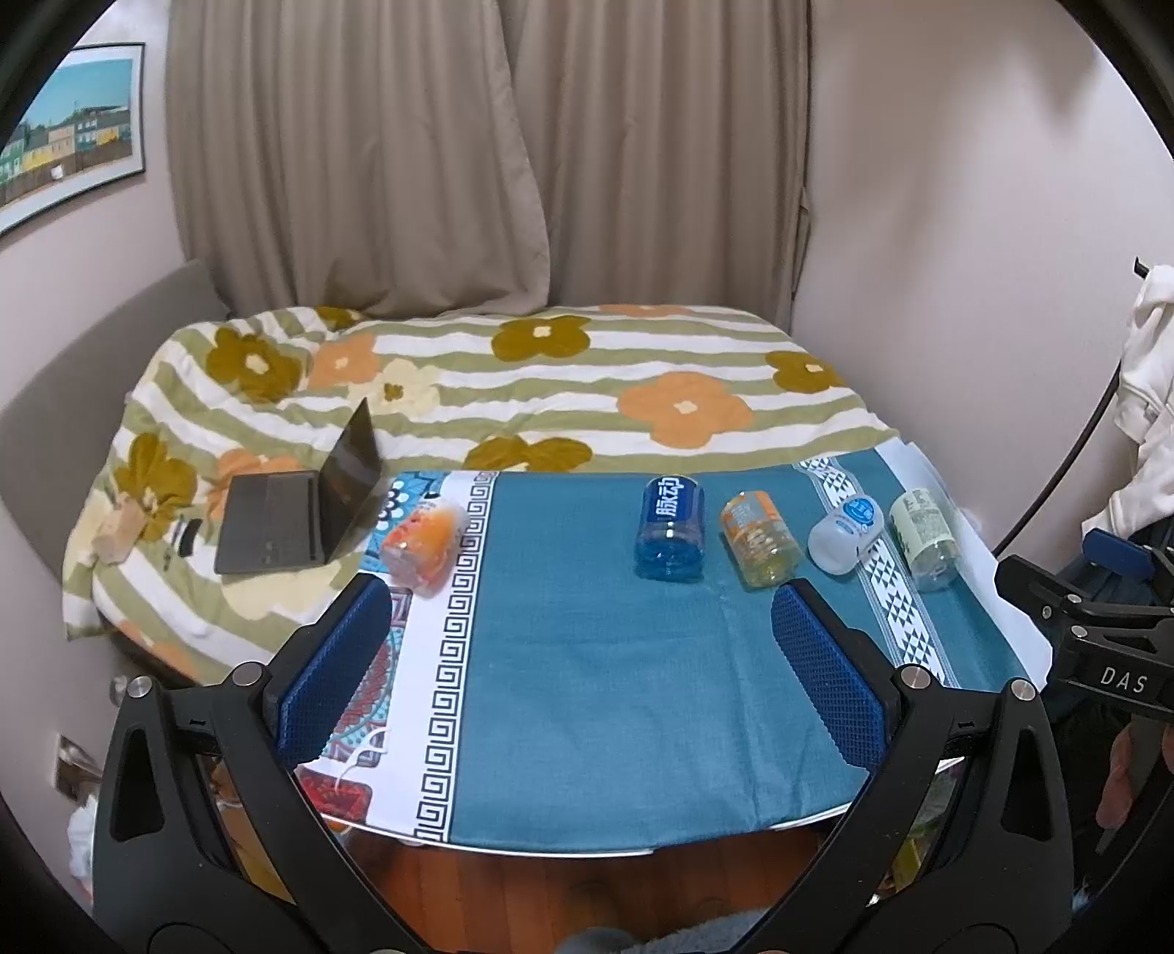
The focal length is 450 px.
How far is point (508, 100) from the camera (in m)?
0.951
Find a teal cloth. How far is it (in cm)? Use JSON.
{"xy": [602, 682], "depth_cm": 33.1}
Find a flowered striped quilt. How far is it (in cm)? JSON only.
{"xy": [557, 382], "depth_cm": 102.5}
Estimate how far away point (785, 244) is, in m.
1.343
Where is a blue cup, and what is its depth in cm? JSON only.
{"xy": [670, 528], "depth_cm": 38.5}
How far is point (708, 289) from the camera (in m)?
1.506
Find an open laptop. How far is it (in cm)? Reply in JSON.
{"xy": [308, 505], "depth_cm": 74.3}
